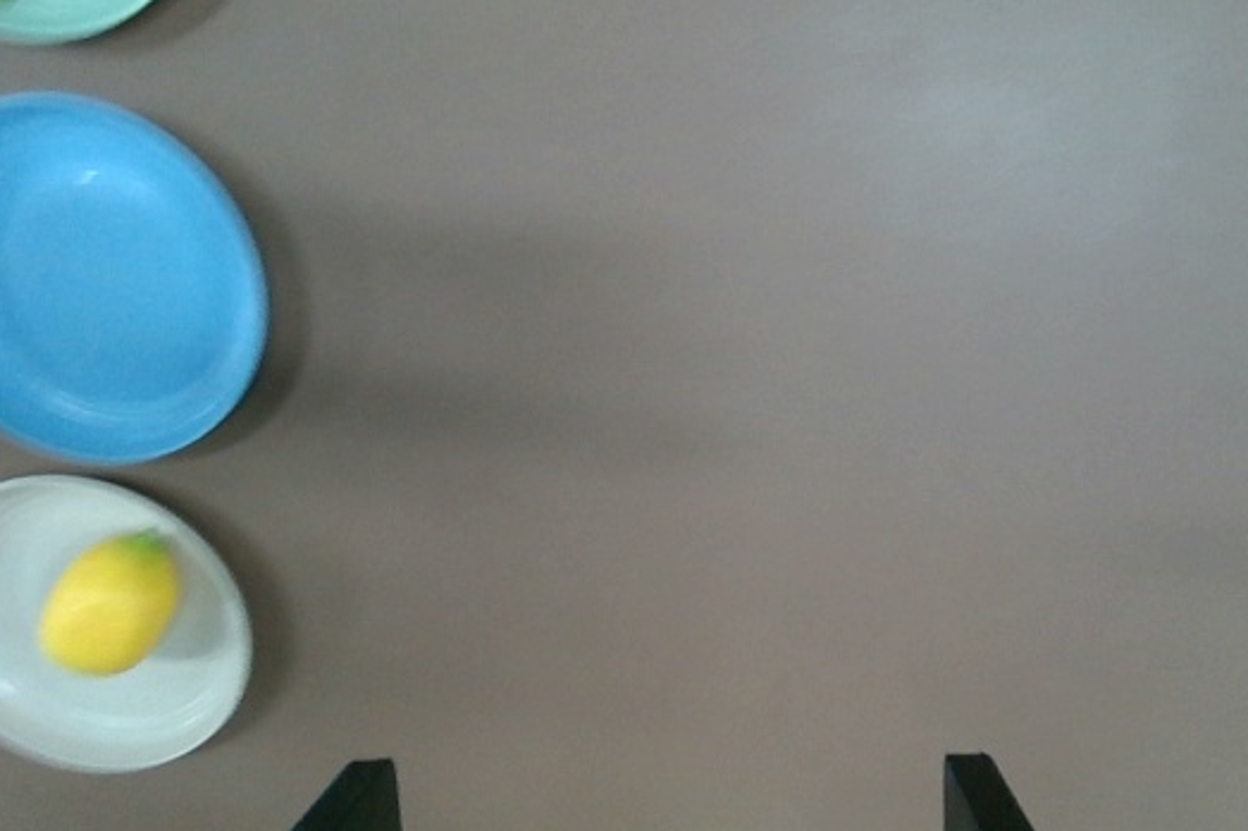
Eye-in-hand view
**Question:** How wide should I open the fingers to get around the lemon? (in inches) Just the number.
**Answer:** 2.5

